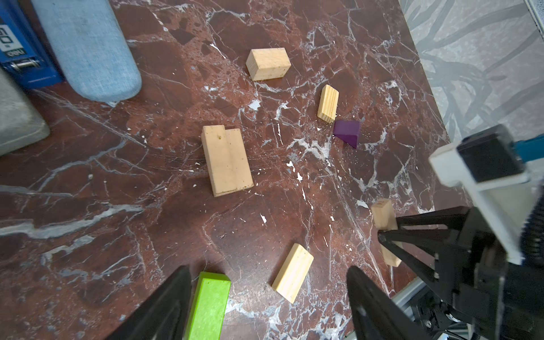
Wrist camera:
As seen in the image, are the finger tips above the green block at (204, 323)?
Yes.
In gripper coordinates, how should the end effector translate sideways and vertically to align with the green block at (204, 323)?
Move 6.2 cm left and 11.7 cm down.
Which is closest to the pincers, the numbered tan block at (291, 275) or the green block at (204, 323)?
That's the green block.
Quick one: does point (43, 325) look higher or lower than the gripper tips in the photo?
In the photo, point (43, 325) appears lower than the gripper tips.
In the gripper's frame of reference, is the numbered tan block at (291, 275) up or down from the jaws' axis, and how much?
Move the gripper 13.3 cm down.
